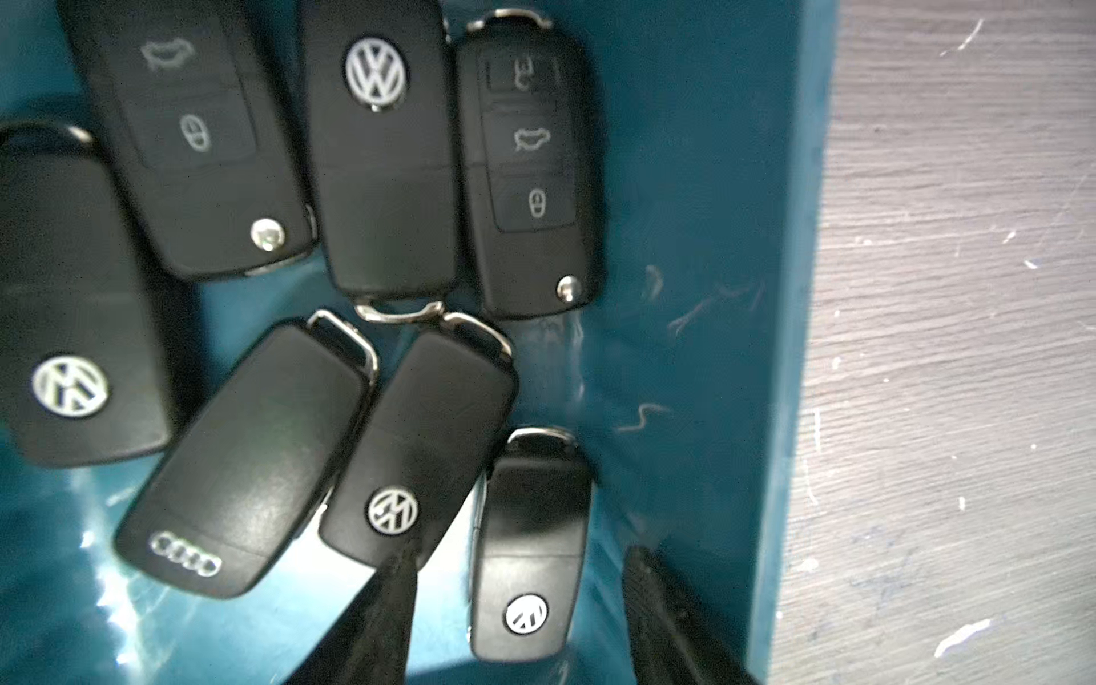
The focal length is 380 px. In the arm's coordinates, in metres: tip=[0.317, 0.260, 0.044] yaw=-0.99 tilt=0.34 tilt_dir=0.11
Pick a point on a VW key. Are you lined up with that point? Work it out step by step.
VW key: at (523, 72)
Going straight down, the gripper lands at: (528, 528)
Error right in the picture ≈ -0.003 m
Error up in the picture ≈ 0.107 m
Picture right, in the arm's axes = (cos(yaw), sin(yaw)) = (cos(-0.99), sin(-0.99)) = (0.549, -0.836)
Picture up, in the arm's axes = (-sin(yaw), cos(yaw)) = (0.836, 0.549)
Move = error right × picture right + error up × picture up = -0.003 × (0.549, -0.836) + 0.107 × (0.836, 0.549) = (0.088, 0.061) m
Goal = tip + move = (0.317, 0.260) + (0.088, 0.061) = (0.405, 0.321) m
Length of the move = √(0.088² + 0.061²) = 0.107 m
Lined up (within 0.02 m)? 0.107 ≥ 0.02, so no
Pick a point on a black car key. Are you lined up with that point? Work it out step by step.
Black car key: at (180, 84)
Going straight down, the gripper lands at: (528, 528)
Error right in the picture ≈ -0.069 m
Error up in the picture ≈ 0.099 m
Picture right, in the arm's axes = (cos(yaw), sin(yaw)) = (cos(-0.99), sin(-0.99)) = (0.549, -0.836)
Picture up, in the arm's axes = (-sin(yaw), cos(yaw)) = (0.836, 0.549)
Move = error right × picture right + error up × picture up = -0.069 × (0.549, -0.836) + 0.099 × (0.836, 0.549) = (0.045, 0.112) m
Goal = tip + move = (0.317, 0.260) + (0.045, 0.112) = (0.362, 0.372) m
Length of the move = √(0.045² + 0.112²) = 0.121 m
Lined up (within 0.02 m)? 0.121 ≥ 0.02, so no
